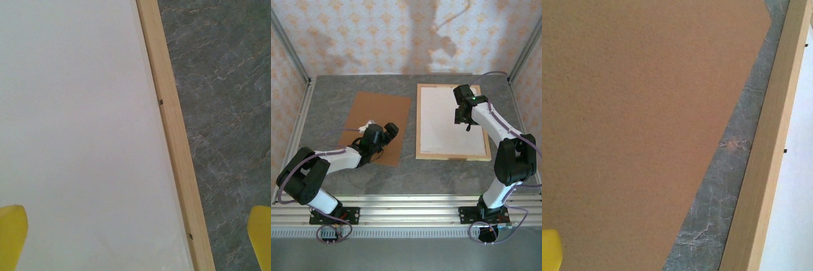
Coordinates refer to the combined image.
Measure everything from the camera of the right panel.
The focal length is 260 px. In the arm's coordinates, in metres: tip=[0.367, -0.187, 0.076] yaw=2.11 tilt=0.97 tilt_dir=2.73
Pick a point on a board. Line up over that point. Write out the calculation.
Board: at (609, 120)
Spot straight below the gripper: (599, 219)
Error right in the image ≈ 0.005 m
Error up in the image ≈ 0.052 m
Image right, in the arm's axes = (cos(yaw), sin(yaw)) = (cos(2.11), sin(2.11)) = (-0.513, 0.858)
Image up, in the arm's axes = (-sin(yaw), cos(yaw)) = (-0.858, -0.513)
Move = error right × image right + error up × image up = 0.005 × (-0.513, 0.858) + 0.052 × (-0.858, -0.513) = (-0.047, -0.022) m
Goal = tip + move = (0.367, -0.187) + (-0.047, -0.022) = (0.320, -0.209) m
Length of the move = √((-0.047)² + (-0.022)²) = 0.052 m
Already lined up (within 0.02 m)? 0.052 ≥ 0.02, so no
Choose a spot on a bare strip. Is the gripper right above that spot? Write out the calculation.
Bare strip: at (720, 206)
Spot straight below the gripper: (599, 219)
Error right in the image ≈ 0.110 m
Error up in the image ≈ -0.010 m, after correcting for the viewing angle (in raw pixels, the point is above the landing spot)
Image right, in the arm's axes = (cos(yaw), sin(yaw)) = (cos(2.11), sin(2.11)) = (-0.513, 0.858)
Image up, in the arm's axes = (-sin(yaw), cos(yaw)) = (-0.858, -0.513)
Move = error right × image right + error up × image up = 0.110 × (-0.513, 0.858) + (-0.010) × (-0.858, -0.513) = (-0.048, 0.100) m
Goal = tip + move = (0.367, -0.187) + (-0.048, 0.100) = (0.319, -0.087) m
Length of the move = √((-0.048)² + 0.100²) = 0.111 m
Lined up (within 0.02 m)? 0.111 ≥ 0.02, so no
